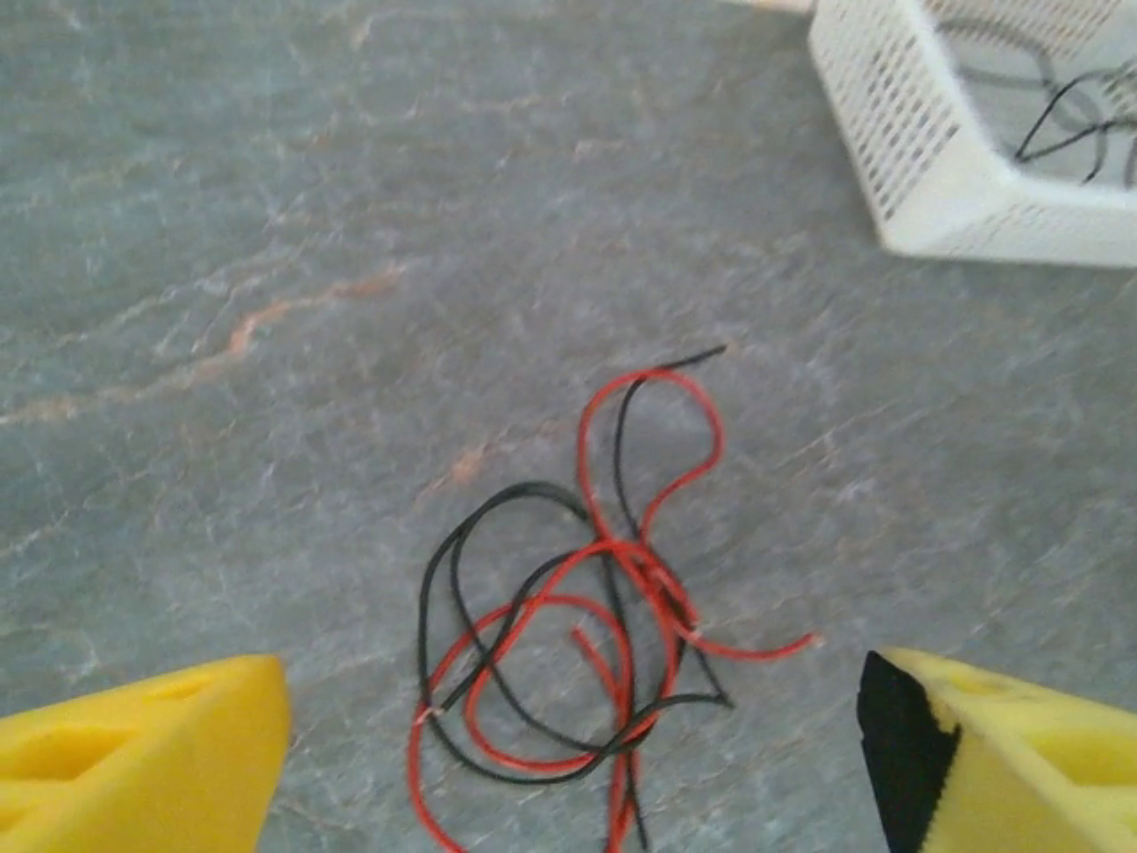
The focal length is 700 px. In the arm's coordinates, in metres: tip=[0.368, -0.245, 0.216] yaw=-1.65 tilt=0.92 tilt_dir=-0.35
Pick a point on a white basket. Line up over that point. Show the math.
White basket: at (946, 187)
Where the gripper would land: (401, 724)
Offset right in the picture ≈ 0.253 m
Offset up in the picture ≈ 0.264 m
Picture right, in the arm's axes = (cos(yaw), sin(yaw)) = (cos(-1.65), sin(-1.65)) = (-0.079, -0.997)
Picture up, in the arm's axes = (-sin(yaw), cos(yaw)) = (0.997, -0.079)
Move = offset right × picture right + offset up × picture up = 0.253 × (-0.079, -0.997) + 0.264 × (0.997, -0.079) = (0.243, -0.273) m
Goal = tip + move = (0.368, -0.245) + (0.243, -0.273) = (0.611, -0.518) m
Distance to move = √(0.243² + (-0.273)²) = 0.365 m
Lined up before the move (within 0.02 m)? 0.365 ≥ 0.02, so no
